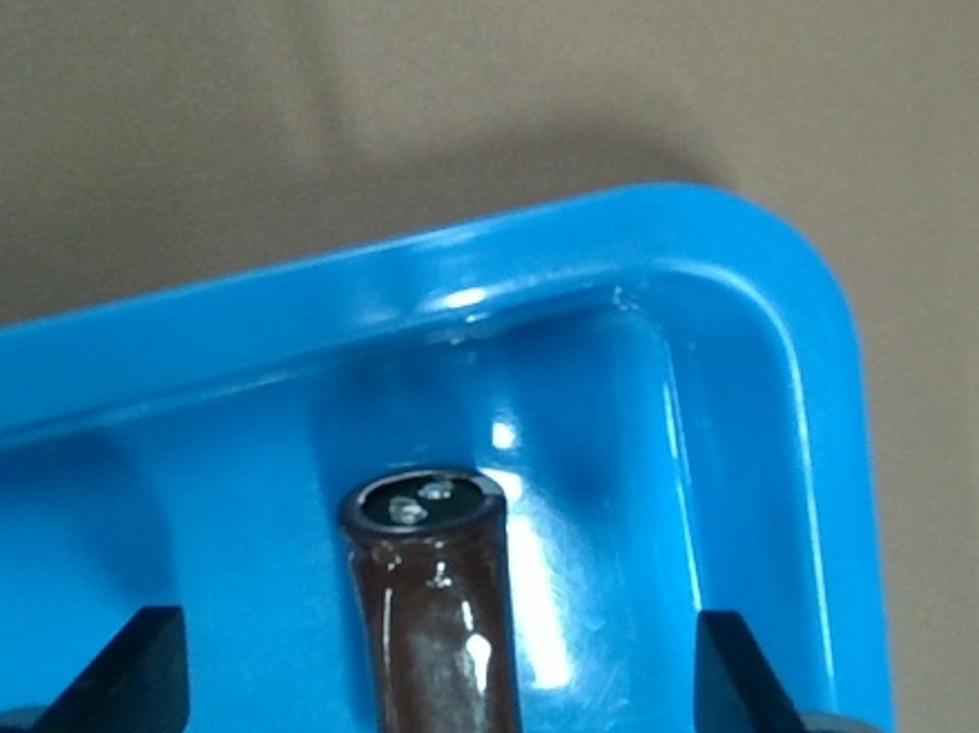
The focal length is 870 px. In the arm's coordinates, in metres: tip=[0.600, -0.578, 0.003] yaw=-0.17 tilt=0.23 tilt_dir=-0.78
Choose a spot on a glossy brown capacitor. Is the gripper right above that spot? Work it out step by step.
Glossy brown capacitor: at (440, 678)
Spot straight below the gripper: (441, 656)
Gap right in the image ≈ -0.002 m
Gap up in the image ≈ 0.009 m, after correcting for the viewing angle (in raw pixels, the point is below the landing spot)
Image right, in the arm's axes = (cos(yaw), sin(yaw)) = (cos(-0.17), sin(-0.17)) = (0.986, -0.169)
Image up, in the arm's axes = (-sin(yaw), cos(yaw)) = (0.169, 0.986)
Move = gap right × image right + gap up × image up = -0.002 × (0.986, -0.169) + 0.009 × (0.169, 0.986) = (0.000, 0.009) m
Target = tip + move = (0.600, -0.578) + (0.000, 0.009) = (0.600, -0.569) m
Length of the move = √(0.000² + 0.009²) = 0.009 m
Lined up (within 0.02 m)? 0.009 < 0.02, so yes
